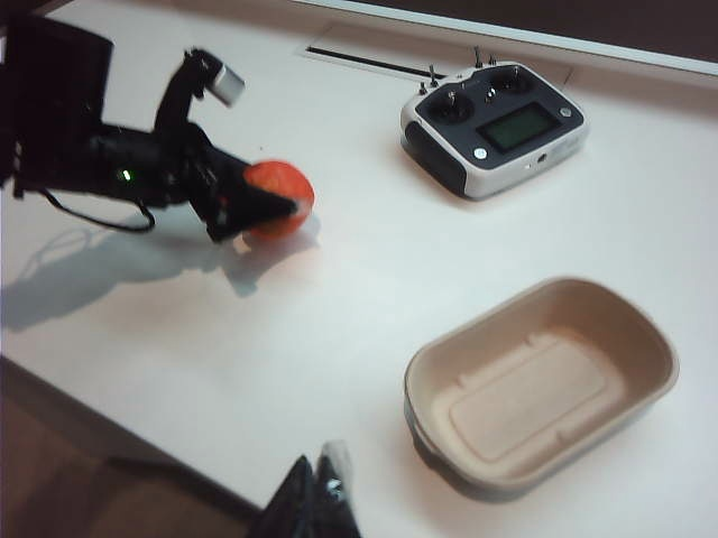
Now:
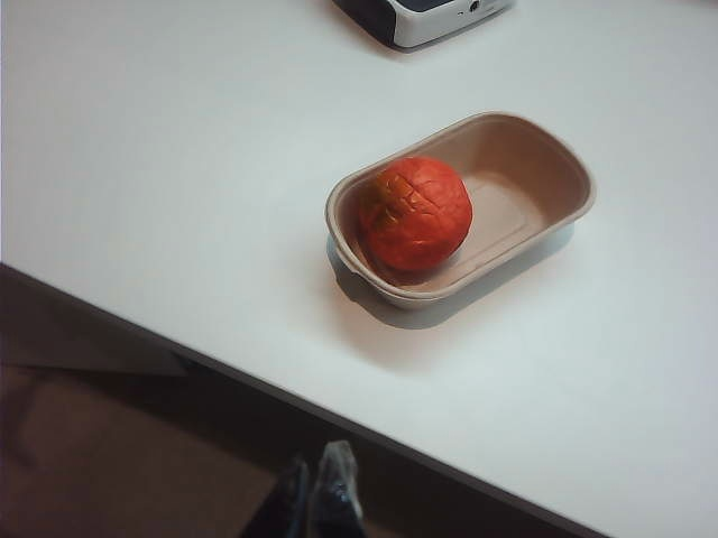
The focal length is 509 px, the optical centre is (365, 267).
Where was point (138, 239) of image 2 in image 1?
[232, 397]
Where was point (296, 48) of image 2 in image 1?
[374, 201]
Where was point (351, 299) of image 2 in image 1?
[430, 467]
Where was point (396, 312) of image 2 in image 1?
[477, 490]
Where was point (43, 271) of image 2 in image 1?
[149, 430]
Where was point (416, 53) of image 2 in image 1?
[487, 201]
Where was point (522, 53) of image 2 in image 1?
[591, 198]
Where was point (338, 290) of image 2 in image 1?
[416, 456]
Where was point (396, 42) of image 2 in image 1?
[467, 194]
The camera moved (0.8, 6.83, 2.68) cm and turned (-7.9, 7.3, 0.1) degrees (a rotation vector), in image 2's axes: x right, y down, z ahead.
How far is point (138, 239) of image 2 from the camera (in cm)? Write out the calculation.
Match in image 1: (232, 397)
Lens distortion: small
Corrected for the turn = (232, 397) rotated by (7.9, -7.3, -0.1) degrees = (165, 328)
Disparity in y = 328 - 239 = 89 px
Pixels from centre = 328 - 267 = 61 px
Depth = (focal length · move down - pixels from centre · move ahead) / disparity = (509 · 6.83 - 61 · 2.68) / 89 = (3476.47 - 163.48) / 89 = 3312.99 / 89 = 37.2 cm
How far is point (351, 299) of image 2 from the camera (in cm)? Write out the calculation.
Match in image 1: (430, 467)
Lens distortion: small
Corrected for the turn = (430, 467) rotated by (7.9, -7.3, -0.1) degrees = (364, 388)
Disparity in y = 388 - 299 = 89 px
Pixels from centre = 388 - 267 = 121 px
Depth = (focal length · move down - pixels from centre · move ahead) / disparity = (509 · 6.83 - 121 · 2.68) / 89 = (3476.47 - 324.28) / 89 = 3152.19 / 89 = 35.4 cm
